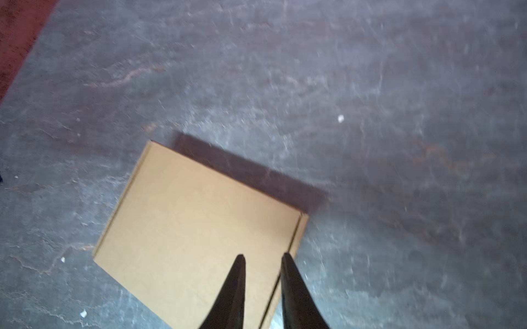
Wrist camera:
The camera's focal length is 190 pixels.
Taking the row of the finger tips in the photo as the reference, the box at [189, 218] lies above it.
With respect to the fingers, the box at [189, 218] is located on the left.
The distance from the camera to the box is 0.193 m.
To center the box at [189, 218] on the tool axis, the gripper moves 0.072 m left and 0.051 m down.
